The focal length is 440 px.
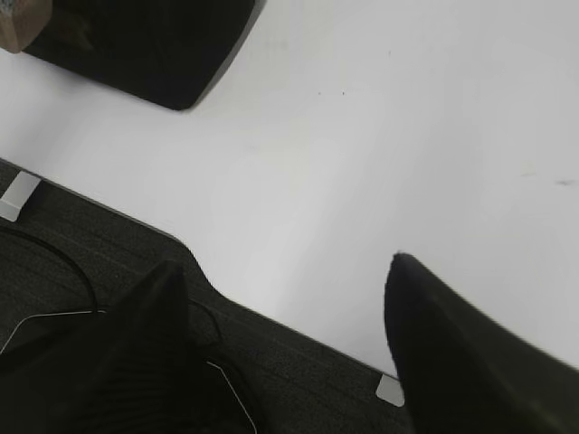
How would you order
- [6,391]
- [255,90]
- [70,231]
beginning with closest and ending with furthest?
[6,391] < [255,90] < [70,231]

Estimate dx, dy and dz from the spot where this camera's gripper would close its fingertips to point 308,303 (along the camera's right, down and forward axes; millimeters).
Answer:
(11, 39, 156)

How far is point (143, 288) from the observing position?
98mm

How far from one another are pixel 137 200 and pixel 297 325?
0.460ft

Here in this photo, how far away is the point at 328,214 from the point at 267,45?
0.15 m

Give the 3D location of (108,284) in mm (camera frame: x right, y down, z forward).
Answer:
(-492, 225, 1199)

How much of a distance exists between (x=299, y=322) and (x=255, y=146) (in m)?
0.13

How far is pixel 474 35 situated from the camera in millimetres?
355

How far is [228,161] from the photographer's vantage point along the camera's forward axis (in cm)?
32.0

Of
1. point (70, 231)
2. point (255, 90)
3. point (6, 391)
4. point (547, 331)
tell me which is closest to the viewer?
point (6, 391)

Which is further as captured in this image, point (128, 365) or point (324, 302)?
point (324, 302)

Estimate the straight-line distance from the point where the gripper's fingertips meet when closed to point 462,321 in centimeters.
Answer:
4.9

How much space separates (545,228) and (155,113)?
28.5cm

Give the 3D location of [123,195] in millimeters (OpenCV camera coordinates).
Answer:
(-118, -3, 313)

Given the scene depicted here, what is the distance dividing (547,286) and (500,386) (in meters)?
0.24

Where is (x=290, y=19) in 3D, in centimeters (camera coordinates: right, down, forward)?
(-0.1, -15.0, 37.0)

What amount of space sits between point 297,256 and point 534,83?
0.22m

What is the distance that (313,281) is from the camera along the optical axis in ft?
0.93

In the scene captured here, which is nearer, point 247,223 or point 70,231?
point 247,223

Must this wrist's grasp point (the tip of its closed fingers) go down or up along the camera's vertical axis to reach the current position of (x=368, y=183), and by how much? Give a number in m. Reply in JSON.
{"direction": "up", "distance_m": 0.037}

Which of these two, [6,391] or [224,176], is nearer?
[6,391]

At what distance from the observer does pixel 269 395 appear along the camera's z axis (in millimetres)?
1087

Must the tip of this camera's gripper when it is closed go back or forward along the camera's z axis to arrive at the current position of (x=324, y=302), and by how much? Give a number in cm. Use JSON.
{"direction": "forward", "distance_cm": 15.6}

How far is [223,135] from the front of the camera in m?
0.33

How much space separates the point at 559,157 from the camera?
12.12 inches

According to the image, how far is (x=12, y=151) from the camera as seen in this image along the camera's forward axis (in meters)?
0.33

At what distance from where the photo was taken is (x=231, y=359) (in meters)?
1.12
